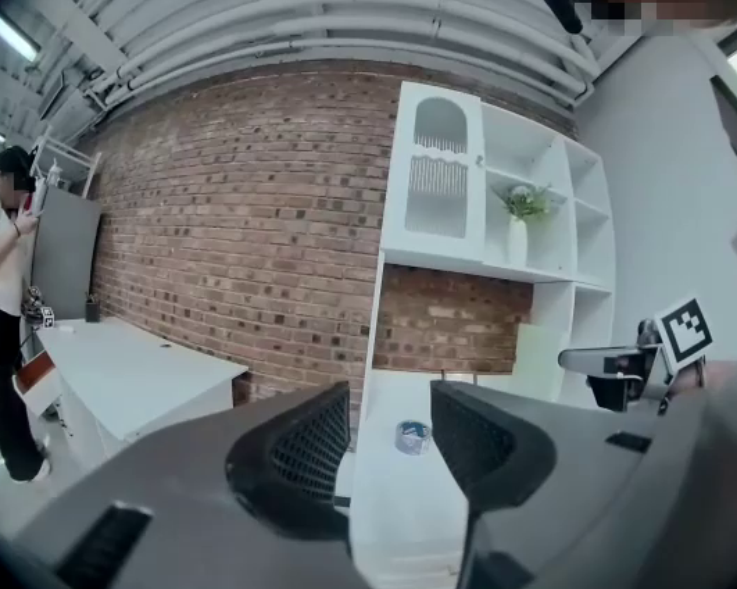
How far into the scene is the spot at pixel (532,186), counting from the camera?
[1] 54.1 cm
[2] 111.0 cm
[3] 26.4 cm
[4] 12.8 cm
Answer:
1
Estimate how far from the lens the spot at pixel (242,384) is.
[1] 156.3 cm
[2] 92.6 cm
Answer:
2
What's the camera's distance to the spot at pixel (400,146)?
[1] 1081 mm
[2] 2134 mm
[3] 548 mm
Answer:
3
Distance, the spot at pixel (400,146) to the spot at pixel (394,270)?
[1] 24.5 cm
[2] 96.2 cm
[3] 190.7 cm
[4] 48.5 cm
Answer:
4
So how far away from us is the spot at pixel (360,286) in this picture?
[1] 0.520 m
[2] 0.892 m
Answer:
2
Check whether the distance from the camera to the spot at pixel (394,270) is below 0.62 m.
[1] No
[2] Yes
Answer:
1
